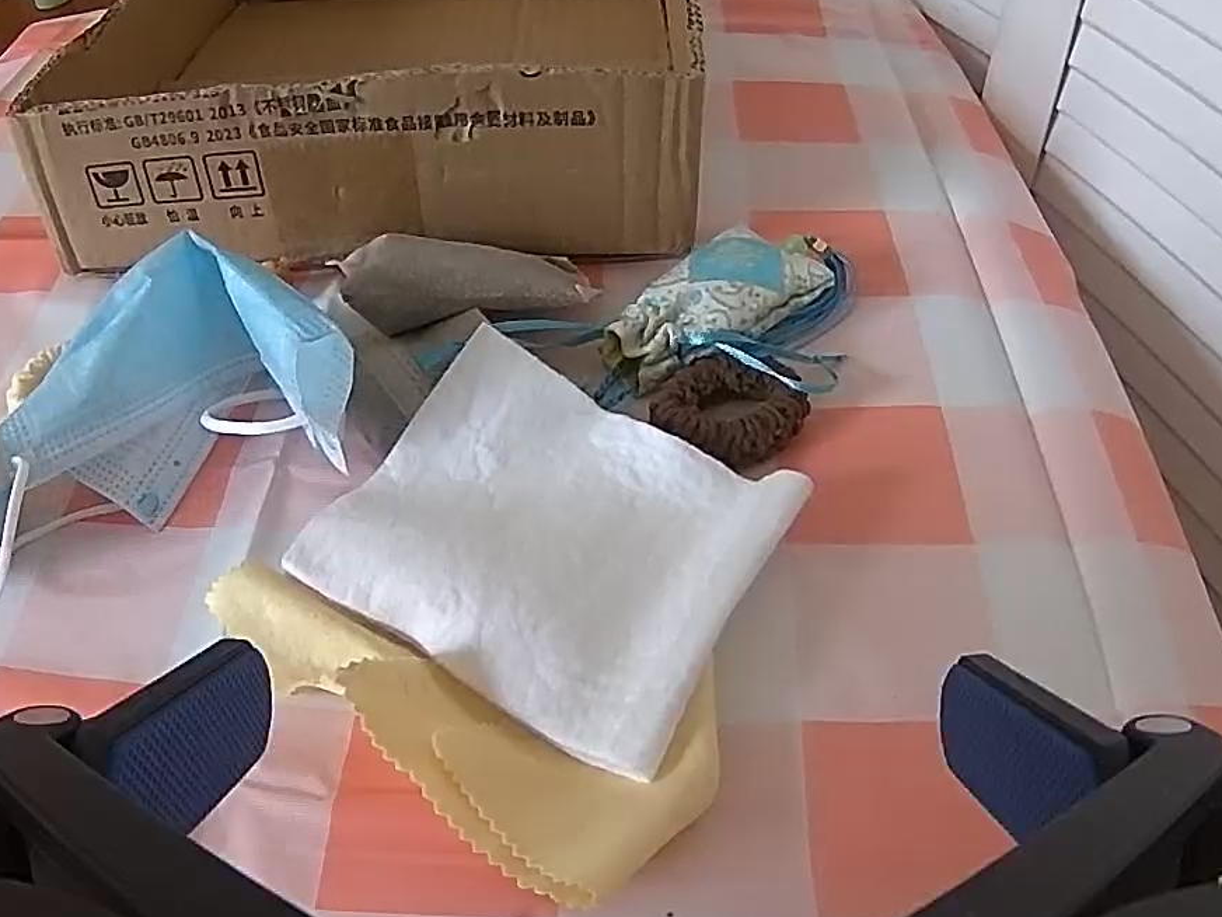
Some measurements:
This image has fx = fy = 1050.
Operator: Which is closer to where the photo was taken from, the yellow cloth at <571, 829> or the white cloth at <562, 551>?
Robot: Between the white cloth at <562, 551> and the yellow cloth at <571, 829>, the nearer to the camera turns out to be the yellow cloth.
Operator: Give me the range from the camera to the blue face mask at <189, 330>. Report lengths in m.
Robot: The blue face mask at <189, 330> is at a depth of 0.301 meters.
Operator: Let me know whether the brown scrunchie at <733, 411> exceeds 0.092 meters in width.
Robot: no
